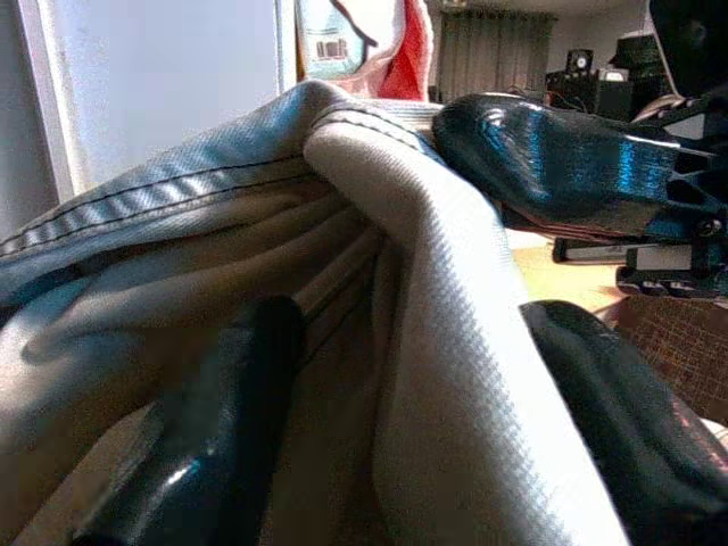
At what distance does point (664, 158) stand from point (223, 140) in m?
0.09

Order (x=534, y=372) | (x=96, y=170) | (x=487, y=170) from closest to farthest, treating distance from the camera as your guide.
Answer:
(x=534, y=372)
(x=487, y=170)
(x=96, y=170)

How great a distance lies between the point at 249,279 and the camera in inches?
4.07

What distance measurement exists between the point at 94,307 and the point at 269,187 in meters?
0.05

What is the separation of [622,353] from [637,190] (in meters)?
0.03

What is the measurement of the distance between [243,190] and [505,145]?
0.06m

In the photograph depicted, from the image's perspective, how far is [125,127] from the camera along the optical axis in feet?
0.95

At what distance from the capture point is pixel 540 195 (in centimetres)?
7.7

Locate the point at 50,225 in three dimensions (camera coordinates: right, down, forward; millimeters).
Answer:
(-72, -10, 104)

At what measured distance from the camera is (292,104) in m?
0.10

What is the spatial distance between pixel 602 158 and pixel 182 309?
0.290 feet

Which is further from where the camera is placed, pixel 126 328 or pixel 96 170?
pixel 96 170

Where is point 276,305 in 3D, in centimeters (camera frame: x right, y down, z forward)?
(-1.8, 0.7, 9.3)

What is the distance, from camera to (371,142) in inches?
3.13

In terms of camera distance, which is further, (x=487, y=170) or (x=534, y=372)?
(x=487, y=170)

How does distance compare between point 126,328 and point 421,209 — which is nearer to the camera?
point 421,209

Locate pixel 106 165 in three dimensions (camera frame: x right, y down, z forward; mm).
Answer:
(-165, -67, 291)

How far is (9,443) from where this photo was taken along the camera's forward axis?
0.304ft

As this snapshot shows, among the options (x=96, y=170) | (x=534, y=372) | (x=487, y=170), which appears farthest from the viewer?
(x=96, y=170)

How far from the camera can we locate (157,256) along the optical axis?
0.340ft

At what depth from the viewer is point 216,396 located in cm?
6.4

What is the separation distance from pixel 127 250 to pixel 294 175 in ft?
0.13

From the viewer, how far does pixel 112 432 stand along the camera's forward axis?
92 millimetres
